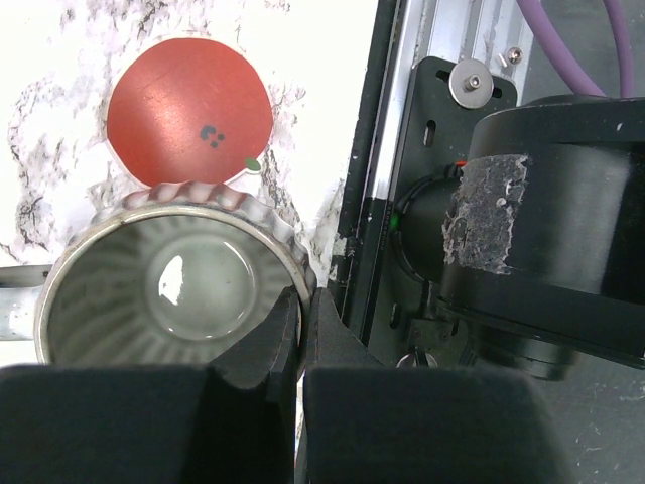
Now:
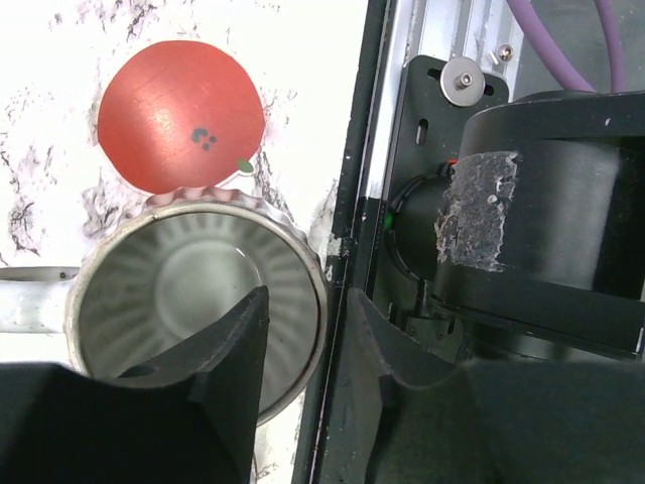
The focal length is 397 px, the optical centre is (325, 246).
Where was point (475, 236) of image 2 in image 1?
[483, 238]
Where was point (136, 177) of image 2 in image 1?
[144, 174]
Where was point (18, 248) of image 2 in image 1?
[26, 242]
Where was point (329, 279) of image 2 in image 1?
[333, 279]
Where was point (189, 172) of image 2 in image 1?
[197, 170]
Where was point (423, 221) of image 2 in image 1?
[429, 222]
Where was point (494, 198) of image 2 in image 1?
[503, 201]
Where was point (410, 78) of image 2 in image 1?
[419, 79]
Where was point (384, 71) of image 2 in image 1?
[393, 71]
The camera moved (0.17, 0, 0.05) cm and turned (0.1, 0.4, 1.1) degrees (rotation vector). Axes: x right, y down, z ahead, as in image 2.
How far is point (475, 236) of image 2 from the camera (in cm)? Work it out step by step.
Match in image 1: (483, 238)
Lens distortion: small
Without the rotation = (483, 238) rotated by (-0.1, -0.4, -1.1) degrees = (480, 236)
Parallax in x = 480 - 475 = 5 px, too small to triangulate
Depth by eye ≈ 12.3 cm
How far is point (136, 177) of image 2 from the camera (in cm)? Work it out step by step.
Match in image 1: (144, 174)
Lens distortion: small
Without the rotation = (144, 174) rotated by (-0.1, -0.4, -1.1) degrees = (139, 178)
Parallax in x = 139 - 136 = 3 px, too small to triangulate
Depth by eye ≈ 20.6 cm
